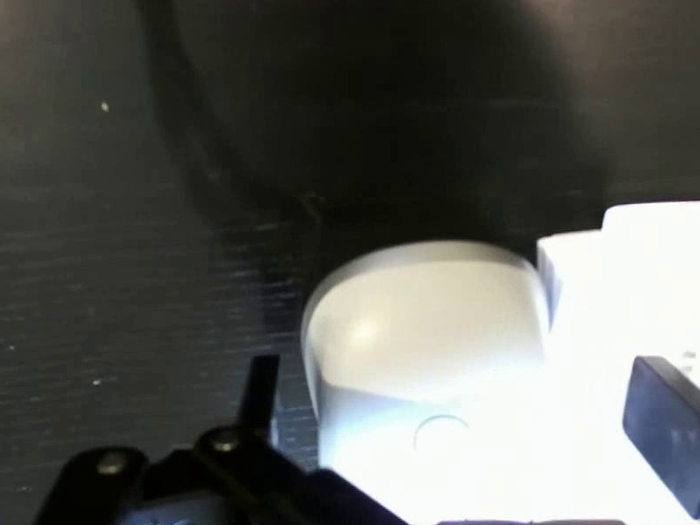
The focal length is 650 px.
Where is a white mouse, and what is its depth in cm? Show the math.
Position in the image: (426, 317)
Endpoints: (311, 396), (543, 369)
Span in the image = √((543 − 311)² + (396 − 369)²) = 234 px
Physical span ≈ 5.4 cm
Depth = focal length × physical span ÷ span in the image = 650 × 5.4 ÷ 234 = 15.0 cm
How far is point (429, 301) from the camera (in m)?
0.14
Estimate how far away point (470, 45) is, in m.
0.14
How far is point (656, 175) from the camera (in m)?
0.16
